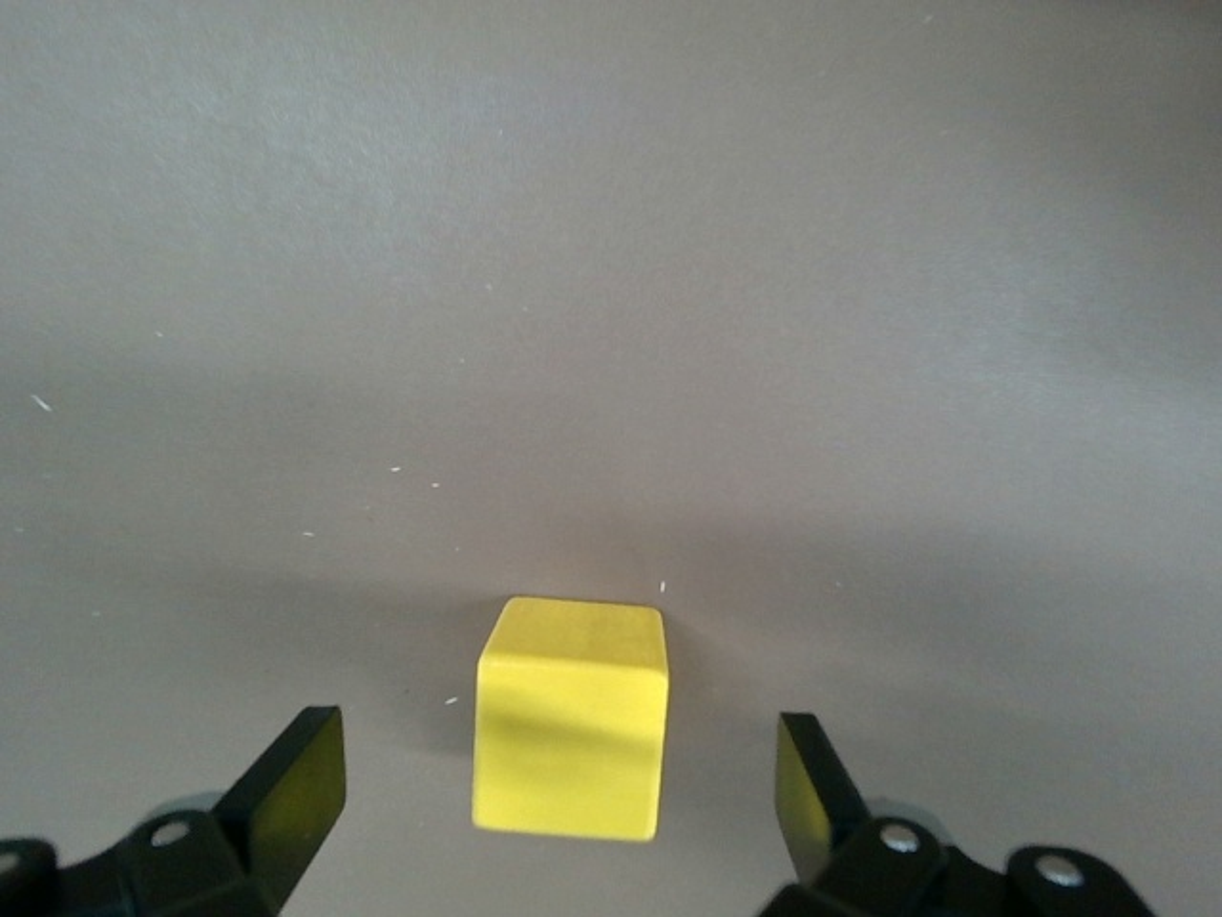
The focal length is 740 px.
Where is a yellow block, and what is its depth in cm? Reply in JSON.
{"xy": [575, 679], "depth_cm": 18.4}
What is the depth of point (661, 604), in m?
0.235
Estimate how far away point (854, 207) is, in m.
0.217
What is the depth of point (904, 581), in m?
0.234
